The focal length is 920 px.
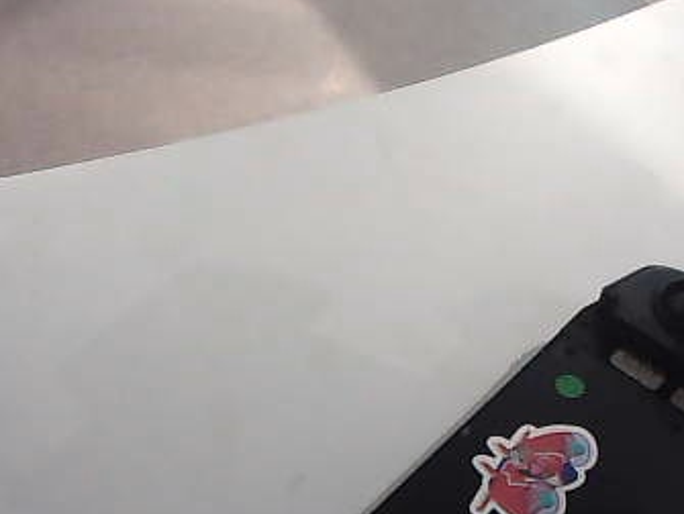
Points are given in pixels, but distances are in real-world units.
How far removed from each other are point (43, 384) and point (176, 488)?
0.062 m

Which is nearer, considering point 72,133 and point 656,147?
point 656,147

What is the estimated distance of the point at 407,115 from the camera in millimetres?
446

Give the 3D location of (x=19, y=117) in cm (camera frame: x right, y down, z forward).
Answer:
(-46.8, -20.5, 140.4)

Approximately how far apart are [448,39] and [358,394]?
137.1 cm

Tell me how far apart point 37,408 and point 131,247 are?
0.251 feet

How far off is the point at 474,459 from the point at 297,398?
0.075m

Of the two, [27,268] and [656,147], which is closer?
[27,268]

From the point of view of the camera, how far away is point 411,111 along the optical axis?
0.449 meters

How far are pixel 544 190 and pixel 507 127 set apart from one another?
1.72 inches

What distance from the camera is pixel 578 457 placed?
0.993 ft

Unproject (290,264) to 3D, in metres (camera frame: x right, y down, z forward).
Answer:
(-0.021, 0.003, 0.381)

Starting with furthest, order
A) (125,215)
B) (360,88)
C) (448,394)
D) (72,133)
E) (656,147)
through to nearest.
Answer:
(360,88) > (72,133) > (656,147) > (125,215) > (448,394)

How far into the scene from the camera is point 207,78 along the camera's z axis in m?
1.498

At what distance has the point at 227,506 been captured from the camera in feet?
1.030

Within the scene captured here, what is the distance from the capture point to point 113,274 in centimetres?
37.0

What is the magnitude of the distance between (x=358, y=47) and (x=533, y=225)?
1.231m

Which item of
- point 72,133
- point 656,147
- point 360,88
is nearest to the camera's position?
point 656,147

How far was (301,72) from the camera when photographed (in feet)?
5.029

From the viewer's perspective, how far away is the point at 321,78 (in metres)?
1.531

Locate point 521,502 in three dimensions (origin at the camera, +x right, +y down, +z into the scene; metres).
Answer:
(0.057, 0.078, 0.290)

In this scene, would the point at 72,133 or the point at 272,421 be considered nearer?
the point at 272,421

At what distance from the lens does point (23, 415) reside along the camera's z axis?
1.078ft
